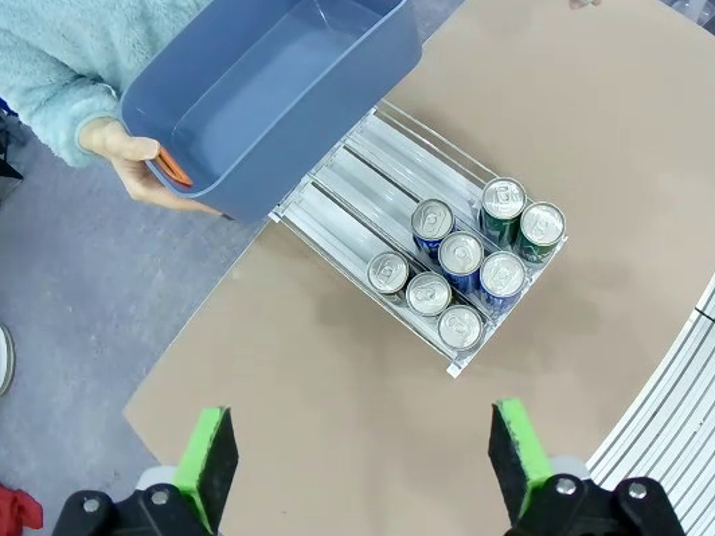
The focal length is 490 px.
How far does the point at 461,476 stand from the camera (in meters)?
0.612

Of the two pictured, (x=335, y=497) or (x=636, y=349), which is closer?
(x=636, y=349)

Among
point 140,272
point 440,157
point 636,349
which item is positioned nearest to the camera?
point 636,349

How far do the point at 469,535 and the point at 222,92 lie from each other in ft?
2.206

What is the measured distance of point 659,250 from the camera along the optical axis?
1.979 ft

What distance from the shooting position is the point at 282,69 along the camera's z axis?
1.783 feet

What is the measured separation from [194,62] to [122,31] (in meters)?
0.119

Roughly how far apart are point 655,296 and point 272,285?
569 mm

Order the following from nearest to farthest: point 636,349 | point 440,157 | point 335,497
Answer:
point 636,349, point 335,497, point 440,157

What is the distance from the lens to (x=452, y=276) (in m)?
0.535

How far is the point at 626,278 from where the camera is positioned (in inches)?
23.95

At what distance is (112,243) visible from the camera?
193.2 centimetres

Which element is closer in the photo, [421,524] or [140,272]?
[421,524]

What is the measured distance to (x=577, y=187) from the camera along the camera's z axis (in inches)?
25.60

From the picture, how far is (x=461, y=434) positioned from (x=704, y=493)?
48.6 cm

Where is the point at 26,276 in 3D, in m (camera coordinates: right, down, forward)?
(-1.669, 0.046, 2.038)

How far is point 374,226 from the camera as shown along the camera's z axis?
711mm

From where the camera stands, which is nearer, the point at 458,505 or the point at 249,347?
the point at 458,505

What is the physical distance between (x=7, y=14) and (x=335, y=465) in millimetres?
744

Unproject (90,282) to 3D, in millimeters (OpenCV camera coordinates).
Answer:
(-1180, 68, 1917)

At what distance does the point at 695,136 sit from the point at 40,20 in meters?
0.945

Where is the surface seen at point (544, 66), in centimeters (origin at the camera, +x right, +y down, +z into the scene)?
(30.4, -32.7, 69.9)

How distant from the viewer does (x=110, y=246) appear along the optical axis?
1.932 m
